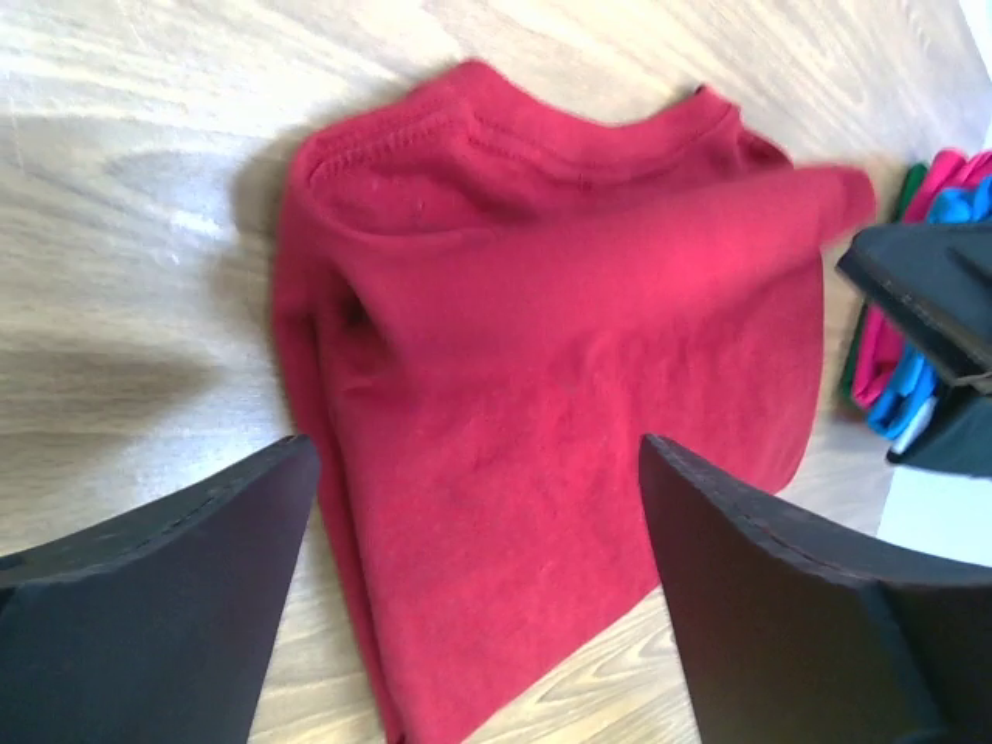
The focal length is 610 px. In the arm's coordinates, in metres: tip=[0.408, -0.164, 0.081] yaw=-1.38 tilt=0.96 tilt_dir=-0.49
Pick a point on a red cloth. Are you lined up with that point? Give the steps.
Red cloth: at (521, 285)
Where the gripper would land, going straight down: (393, 417)
Gap right in the image ~ 0.036 m
Gap up in the image ~ 0.038 m
Image right, in the arm's axes = (cos(yaw), sin(yaw)) = (cos(-1.38), sin(-1.38)) = (0.190, -0.982)
Image up, in the arm's axes = (-sin(yaw), cos(yaw)) = (0.982, 0.190)
Move = gap right * image right + gap up * image up = 0.036 * (0.190, -0.982) + 0.038 * (0.982, 0.190) = (0.044, -0.028) m
Target = tip + move = (0.408, -0.164) + (0.044, -0.028) = (0.452, -0.192) m
Length of the move = sqrt(0.044**2 + (-0.028)**2) = 0.052 m
Lined up (within 0.02 m)? 0.052 >= 0.02, so no
